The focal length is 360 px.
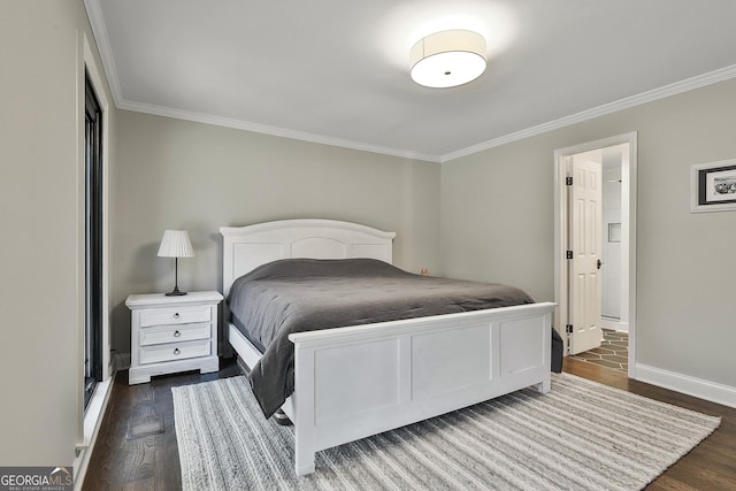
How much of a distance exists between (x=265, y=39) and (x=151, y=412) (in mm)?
2459

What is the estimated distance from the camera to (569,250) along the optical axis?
369 cm

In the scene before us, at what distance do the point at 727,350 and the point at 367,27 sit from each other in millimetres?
3275

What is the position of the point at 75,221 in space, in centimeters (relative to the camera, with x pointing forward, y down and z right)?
(163, -11, -131)

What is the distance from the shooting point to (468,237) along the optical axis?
473 centimetres

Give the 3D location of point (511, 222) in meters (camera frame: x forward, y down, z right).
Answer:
(4.18, -0.26, 1.65)

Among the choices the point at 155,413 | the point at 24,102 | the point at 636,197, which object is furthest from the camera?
the point at 636,197

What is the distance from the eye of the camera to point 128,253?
3.24 meters

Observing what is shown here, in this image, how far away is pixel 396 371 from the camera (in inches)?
78.2

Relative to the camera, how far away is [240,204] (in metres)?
3.74

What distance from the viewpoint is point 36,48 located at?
1.12 meters

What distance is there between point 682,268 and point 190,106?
14.2ft

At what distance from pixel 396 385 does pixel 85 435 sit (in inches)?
62.2

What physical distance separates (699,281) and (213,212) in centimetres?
415

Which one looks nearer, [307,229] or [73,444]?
[73,444]

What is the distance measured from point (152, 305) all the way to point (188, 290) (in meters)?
0.59

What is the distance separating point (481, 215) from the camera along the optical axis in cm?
454

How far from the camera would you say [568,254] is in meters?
3.68

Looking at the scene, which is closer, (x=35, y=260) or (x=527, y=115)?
(x=35, y=260)

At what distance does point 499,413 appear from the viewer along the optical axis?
7.63 feet

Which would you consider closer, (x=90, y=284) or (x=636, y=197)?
(x=90, y=284)

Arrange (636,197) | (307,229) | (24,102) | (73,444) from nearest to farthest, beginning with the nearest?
(24,102) → (73,444) → (636,197) → (307,229)

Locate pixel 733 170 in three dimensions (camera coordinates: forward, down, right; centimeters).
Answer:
(255, -52, 256)
